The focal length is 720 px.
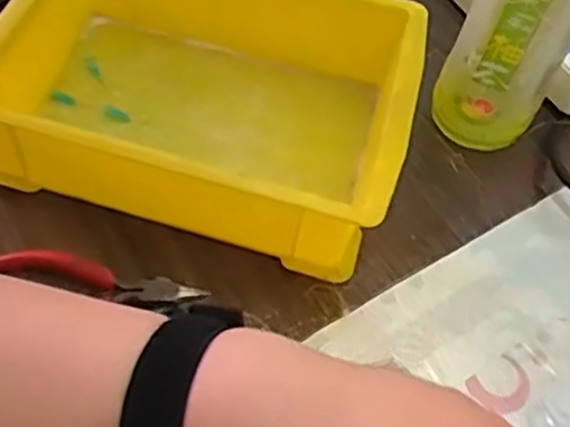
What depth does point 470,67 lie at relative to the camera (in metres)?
0.45

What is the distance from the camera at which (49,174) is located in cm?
41.3

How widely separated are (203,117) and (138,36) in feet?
0.29

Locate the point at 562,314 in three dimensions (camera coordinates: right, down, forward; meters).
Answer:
(0.159, 0.058, 0.429)

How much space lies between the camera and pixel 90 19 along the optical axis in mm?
506

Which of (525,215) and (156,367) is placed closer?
(156,367)

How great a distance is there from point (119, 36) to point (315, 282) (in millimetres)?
236

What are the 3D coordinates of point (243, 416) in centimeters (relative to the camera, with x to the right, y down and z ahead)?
(-1.3, 6.4, 23.2)

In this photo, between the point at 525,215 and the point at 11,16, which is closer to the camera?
the point at 11,16

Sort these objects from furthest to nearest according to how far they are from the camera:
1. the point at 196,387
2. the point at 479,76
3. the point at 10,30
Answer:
1. the point at 479,76
2. the point at 10,30
3. the point at 196,387

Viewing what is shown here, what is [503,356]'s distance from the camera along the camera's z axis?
409mm

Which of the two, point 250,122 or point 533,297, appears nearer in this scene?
point 533,297

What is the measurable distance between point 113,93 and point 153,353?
27.5cm

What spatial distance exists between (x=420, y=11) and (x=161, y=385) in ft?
1.01

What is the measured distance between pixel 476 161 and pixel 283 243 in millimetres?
162

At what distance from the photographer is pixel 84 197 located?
1.404 feet

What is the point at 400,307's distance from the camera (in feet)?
1.37

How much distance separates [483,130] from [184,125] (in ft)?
0.63

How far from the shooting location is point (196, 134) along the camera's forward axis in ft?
1.55

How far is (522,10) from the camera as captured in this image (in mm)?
399

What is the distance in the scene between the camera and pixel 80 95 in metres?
0.48

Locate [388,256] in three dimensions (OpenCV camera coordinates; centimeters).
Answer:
(6.0, 2.5, 43.3)

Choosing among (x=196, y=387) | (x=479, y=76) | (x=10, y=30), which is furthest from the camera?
(x=479, y=76)
